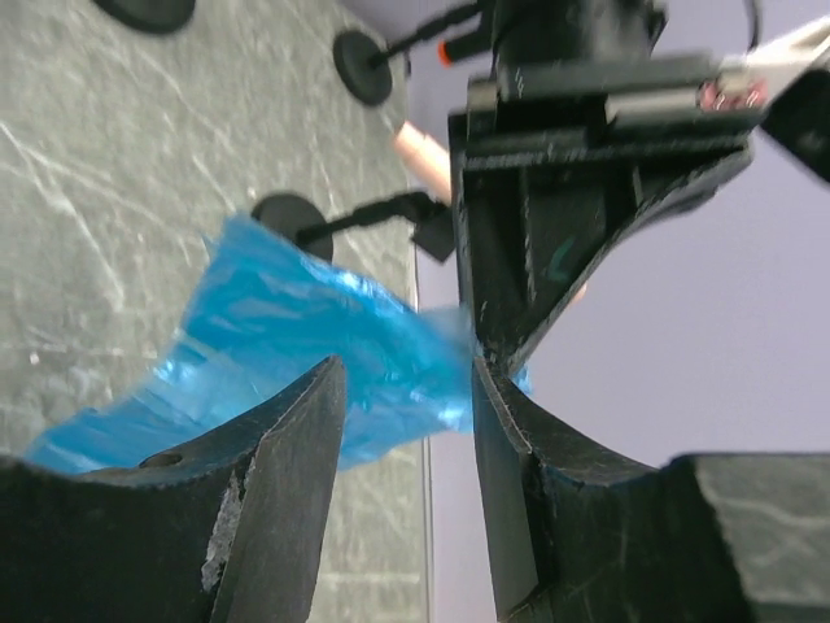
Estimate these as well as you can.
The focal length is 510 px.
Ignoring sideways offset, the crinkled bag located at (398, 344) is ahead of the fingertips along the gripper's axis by 0.8 in.
